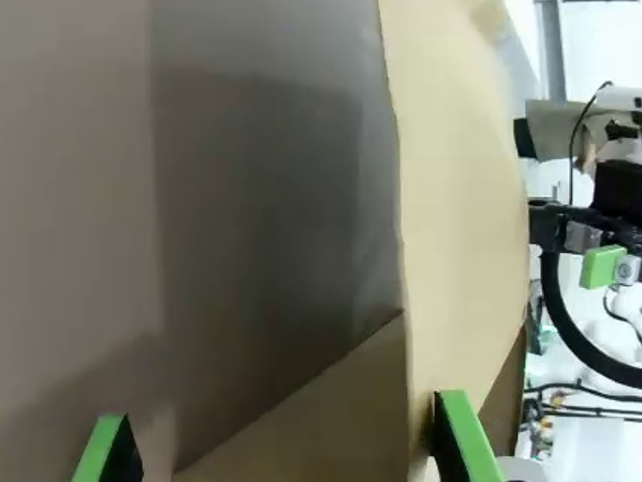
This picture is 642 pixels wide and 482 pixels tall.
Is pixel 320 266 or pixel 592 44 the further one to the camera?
pixel 592 44

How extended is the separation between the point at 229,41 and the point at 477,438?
0.158 m

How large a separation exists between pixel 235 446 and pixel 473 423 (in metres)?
0.098

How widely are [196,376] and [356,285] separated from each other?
13.3cm

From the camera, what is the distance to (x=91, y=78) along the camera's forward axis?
0.140m

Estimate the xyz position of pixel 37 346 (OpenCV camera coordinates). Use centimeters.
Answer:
(-7.2, 2.7, 12.5)

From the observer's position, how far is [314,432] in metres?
0.193

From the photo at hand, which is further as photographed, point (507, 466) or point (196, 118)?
point (196, 118)

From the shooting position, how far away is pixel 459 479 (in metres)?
0.112

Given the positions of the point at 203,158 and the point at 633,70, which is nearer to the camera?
the point at 203,158

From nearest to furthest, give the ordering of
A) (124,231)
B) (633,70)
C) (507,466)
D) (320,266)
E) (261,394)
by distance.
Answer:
(507,466) → (124,231) → (261,394) → (320,266) → (633,70)

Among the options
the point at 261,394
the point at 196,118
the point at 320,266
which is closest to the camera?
the point at 196,118

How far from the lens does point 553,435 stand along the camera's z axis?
2.482m

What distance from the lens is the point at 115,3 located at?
0.476ft

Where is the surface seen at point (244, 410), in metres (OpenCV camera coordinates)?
(-0.029, 0.066, 0.207)

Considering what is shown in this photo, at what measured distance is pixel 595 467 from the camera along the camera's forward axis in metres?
2.328

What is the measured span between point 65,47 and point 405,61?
89 mm

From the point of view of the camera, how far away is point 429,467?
0.497 ft

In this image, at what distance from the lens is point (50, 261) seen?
13.0 centimetres

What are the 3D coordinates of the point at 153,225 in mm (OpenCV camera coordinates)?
(-51, -5, 163)

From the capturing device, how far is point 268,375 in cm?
22.2

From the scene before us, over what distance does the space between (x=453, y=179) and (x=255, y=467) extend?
114 mm

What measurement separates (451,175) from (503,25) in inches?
8.52
